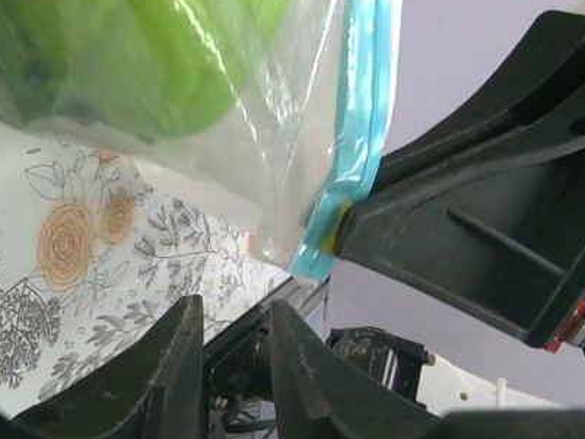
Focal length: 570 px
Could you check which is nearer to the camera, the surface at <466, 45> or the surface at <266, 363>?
The surface at <266, 363>.
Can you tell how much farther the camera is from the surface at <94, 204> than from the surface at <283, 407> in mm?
Roughly 172 millimetres.
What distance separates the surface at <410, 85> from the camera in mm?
Roughly 723 millimetres.
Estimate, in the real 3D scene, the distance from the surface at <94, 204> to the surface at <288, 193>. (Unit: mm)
Roughly 162 millimetres.
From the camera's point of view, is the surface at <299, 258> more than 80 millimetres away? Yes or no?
Yes.
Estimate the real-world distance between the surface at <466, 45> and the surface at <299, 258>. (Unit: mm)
Roughly 624 millimetres.
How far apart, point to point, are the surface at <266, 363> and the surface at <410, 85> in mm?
Roughly 399 millimetres.
